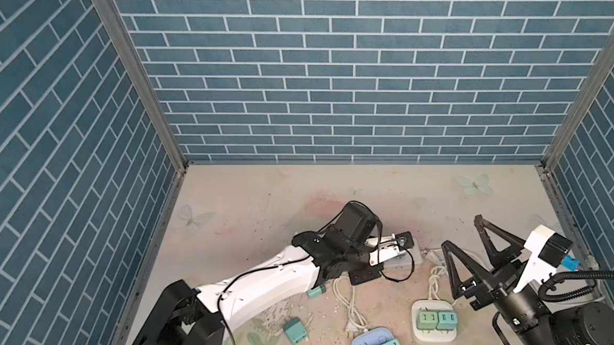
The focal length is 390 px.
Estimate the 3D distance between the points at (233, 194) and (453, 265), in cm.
80.0
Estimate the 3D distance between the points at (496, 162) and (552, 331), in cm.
87.2
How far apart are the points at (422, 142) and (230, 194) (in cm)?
61.1
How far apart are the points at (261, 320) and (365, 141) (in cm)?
61.1
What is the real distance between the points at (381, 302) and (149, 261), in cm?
64.3
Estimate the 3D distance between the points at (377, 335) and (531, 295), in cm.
41.4
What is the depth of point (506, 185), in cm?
121.0
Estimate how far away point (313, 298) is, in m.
0.938
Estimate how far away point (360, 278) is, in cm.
76.6
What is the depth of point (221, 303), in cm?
47.2
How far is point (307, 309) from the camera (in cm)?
92.7
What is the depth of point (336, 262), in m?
0.613
